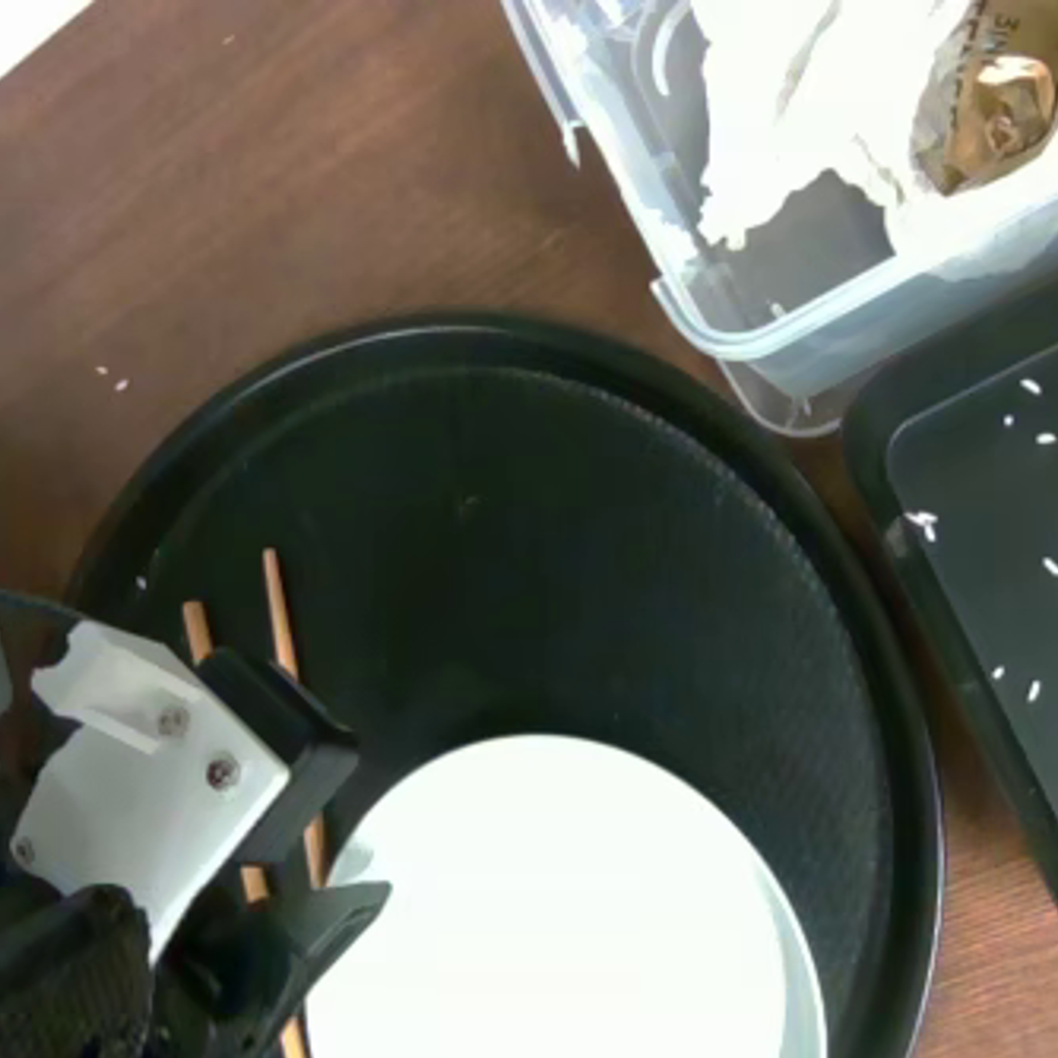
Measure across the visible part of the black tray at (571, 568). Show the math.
Physical size ≈ 32.3 cm
Edges: (192, 422), (938, 865)
Size in the image = √((938 - 192)² + (865 - 422)²) = 868 px
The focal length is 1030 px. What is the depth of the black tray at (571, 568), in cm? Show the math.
Depth = focal length × physical size / size in the image = 1030 × 32.3 / 868 = 38.3 cm
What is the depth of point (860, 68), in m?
0.32
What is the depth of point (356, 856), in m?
0.36
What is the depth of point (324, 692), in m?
0.40
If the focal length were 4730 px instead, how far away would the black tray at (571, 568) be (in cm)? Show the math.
Depth = focal length × physical size / size in the image = 4730 × 32.3 / 868 = 176.0 cm
